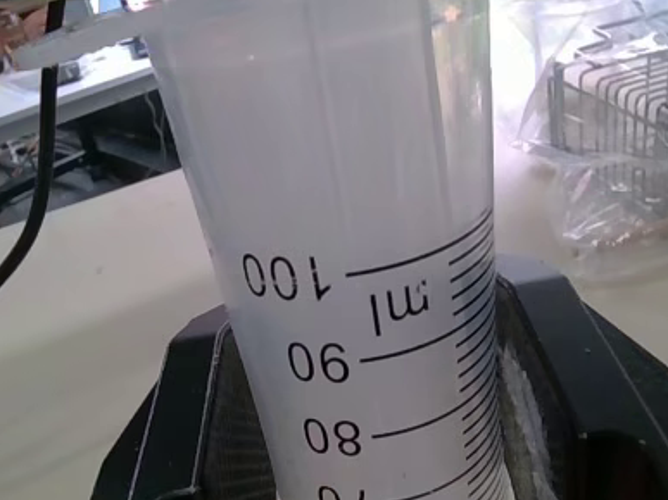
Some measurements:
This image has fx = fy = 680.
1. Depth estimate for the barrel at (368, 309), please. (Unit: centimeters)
7.1 cm.
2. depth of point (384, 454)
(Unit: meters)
0.078 m.
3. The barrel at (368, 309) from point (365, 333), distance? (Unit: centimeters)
0.3 cm.
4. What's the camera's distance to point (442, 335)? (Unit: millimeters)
75 mm.
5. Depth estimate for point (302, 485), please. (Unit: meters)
0.083 m.
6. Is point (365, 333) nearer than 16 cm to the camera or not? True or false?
True.
